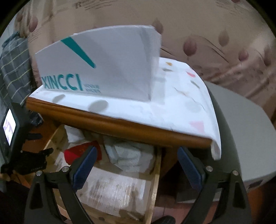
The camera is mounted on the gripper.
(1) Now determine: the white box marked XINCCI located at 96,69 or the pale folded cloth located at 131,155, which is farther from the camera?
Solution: pale folded cloth
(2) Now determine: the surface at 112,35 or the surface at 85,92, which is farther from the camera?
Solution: surface at 85,92
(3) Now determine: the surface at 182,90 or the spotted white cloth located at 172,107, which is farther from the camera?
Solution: surface at 182,90
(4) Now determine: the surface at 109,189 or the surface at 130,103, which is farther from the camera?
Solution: surface at 109,189
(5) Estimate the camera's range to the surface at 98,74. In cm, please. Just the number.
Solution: 15.1
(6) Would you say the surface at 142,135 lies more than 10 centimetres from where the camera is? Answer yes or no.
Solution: yes
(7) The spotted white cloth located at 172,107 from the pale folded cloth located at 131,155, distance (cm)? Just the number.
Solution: 17.5
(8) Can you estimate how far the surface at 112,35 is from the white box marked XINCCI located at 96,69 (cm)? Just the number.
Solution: 6.0
